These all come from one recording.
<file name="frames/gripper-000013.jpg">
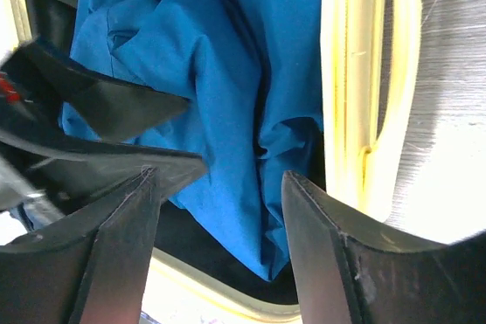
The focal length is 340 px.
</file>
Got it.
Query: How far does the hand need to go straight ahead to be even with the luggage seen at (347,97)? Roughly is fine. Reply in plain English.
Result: Projected onto the approach axis, the distance from the fingertips to the luggage seen at (347,97) comes to 2 inches.
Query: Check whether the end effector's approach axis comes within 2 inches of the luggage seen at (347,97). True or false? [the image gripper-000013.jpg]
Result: False
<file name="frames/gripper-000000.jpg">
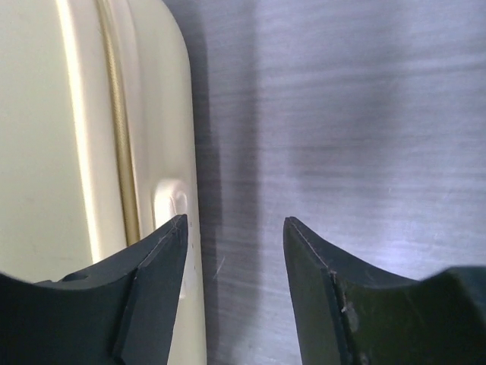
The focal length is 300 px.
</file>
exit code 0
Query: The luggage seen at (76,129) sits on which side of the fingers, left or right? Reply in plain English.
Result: Relative to the end effector, the luggage seen at (76,129) falls on the left.
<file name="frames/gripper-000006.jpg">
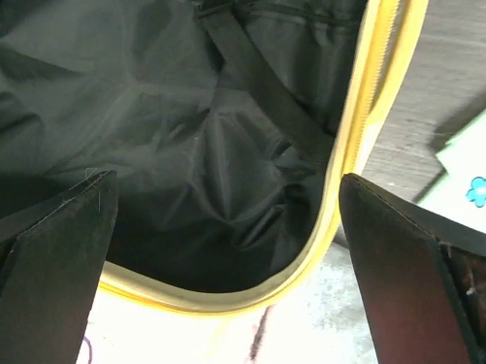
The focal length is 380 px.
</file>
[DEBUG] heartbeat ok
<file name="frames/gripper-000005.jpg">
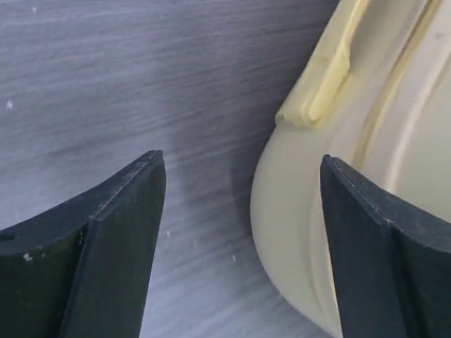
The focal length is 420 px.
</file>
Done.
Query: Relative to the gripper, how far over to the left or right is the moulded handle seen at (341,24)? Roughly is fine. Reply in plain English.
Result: The left-right offset of the moulded handle seen at (341,24) with respect to the end effector is 2 inches right.
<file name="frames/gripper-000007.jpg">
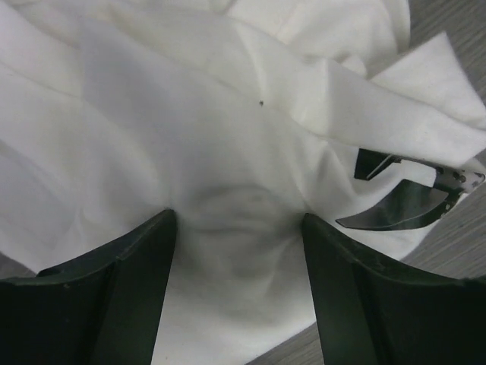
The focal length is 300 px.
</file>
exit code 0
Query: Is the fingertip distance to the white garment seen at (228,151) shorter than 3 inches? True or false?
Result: True
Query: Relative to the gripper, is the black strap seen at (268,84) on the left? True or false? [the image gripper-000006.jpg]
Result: False
